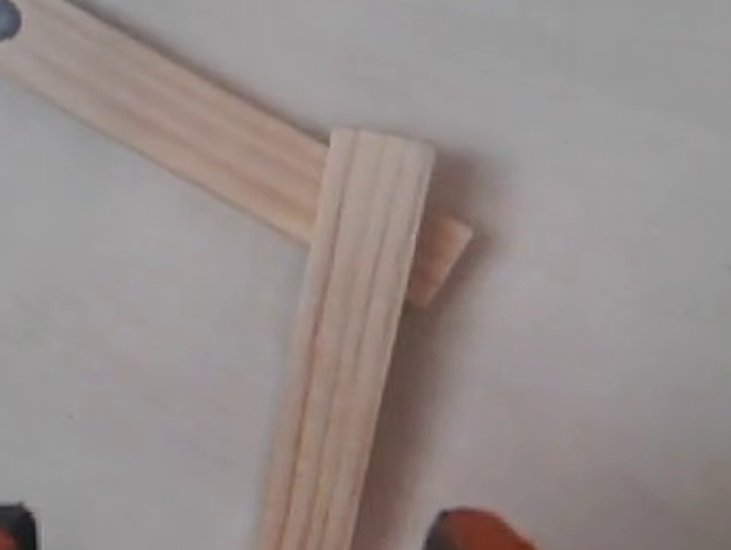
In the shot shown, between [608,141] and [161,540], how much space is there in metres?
0.111

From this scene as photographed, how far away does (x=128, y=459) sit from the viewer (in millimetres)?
192

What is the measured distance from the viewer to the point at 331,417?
190 millimetres

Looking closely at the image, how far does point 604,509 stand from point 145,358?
0.296 ft

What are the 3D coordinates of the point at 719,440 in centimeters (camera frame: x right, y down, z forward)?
(6.4, 3.0, 19.8)

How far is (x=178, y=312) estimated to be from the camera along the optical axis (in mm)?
189

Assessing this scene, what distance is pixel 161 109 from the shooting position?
0.595ft

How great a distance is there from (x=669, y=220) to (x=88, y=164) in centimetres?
10.5

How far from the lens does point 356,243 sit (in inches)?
7.33

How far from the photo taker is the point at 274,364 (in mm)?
191

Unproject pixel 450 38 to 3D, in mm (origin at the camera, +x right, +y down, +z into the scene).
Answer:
(15, -42, 187)

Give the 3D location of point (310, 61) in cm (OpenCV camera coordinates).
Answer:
(-1.0, -3.8, 18.6)

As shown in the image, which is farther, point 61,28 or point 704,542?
point 704,542

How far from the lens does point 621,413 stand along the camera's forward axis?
196 mm

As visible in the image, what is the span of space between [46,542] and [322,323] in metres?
0.069

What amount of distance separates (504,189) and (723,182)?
0.038 m

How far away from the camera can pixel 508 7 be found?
0.187 m

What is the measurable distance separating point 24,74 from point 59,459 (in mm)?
72

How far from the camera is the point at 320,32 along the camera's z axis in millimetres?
185
